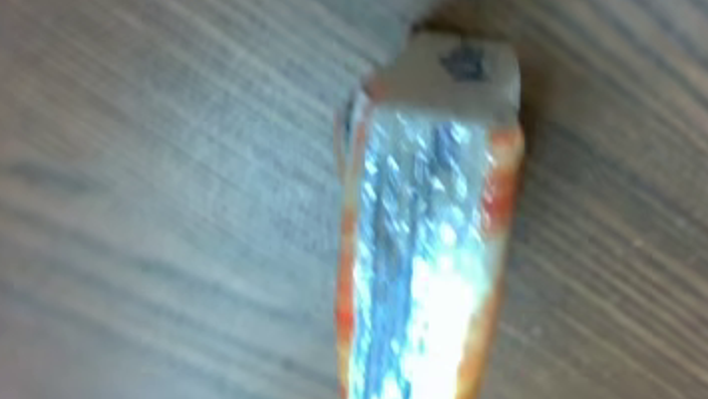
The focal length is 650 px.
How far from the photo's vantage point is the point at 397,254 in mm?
102

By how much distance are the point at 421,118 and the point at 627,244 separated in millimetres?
82

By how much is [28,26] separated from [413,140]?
11.6cm

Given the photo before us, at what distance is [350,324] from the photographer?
11.0 centimetres

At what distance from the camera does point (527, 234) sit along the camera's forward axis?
0.513 ft

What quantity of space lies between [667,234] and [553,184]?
0.097 ft

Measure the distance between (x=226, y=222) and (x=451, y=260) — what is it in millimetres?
93

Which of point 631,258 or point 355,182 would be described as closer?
point 355,182

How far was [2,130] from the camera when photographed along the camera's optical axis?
0.596 feet

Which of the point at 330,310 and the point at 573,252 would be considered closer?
the point at 573,252

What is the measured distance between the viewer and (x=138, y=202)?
18.2 cm

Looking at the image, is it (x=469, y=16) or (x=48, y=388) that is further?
(x=48, y=388)

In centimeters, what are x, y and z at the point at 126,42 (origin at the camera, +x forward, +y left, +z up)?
(15.9, 5.4, 3.7)

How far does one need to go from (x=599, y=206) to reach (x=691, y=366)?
0.179 ft

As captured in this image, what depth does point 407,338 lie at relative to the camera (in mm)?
106

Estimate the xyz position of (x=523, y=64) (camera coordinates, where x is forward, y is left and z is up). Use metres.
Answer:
(0.137, -0.036, 0.029)

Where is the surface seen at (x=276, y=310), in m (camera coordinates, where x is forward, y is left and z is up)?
(0.189, 0.022, -0.032)

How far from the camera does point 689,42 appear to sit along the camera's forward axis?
0.415 feet

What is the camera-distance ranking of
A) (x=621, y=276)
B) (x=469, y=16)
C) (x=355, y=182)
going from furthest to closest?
(x=621, y=276)
(x=469, y=16)
(x=355, y=182)

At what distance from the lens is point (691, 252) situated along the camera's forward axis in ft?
0.48

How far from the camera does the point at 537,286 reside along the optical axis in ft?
0.53

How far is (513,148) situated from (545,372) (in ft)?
0.34

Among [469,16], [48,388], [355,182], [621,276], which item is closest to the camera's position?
[355,182]
